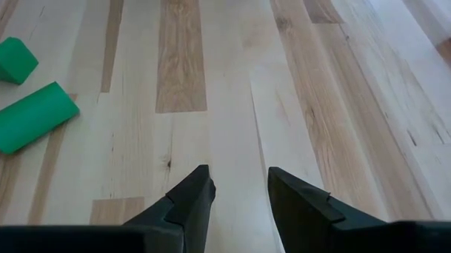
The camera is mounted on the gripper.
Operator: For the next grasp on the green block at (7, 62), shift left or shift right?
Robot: left
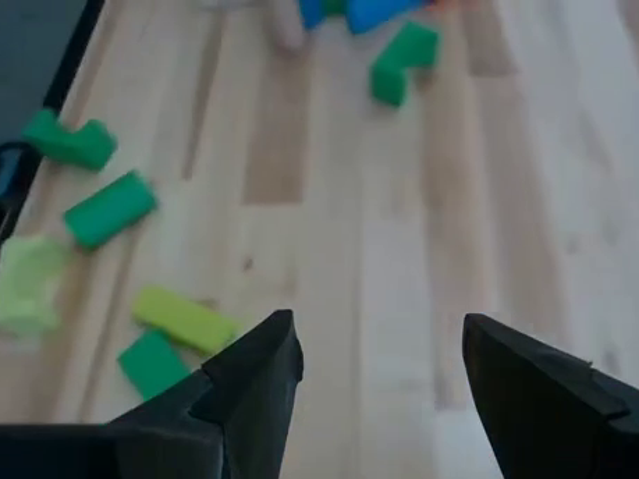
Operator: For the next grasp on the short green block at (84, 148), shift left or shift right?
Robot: left
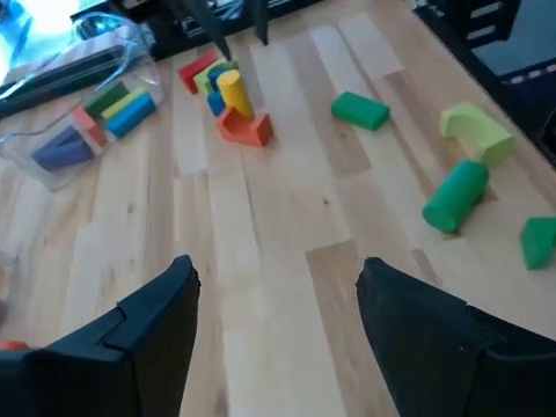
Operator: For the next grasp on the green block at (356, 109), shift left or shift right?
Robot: right
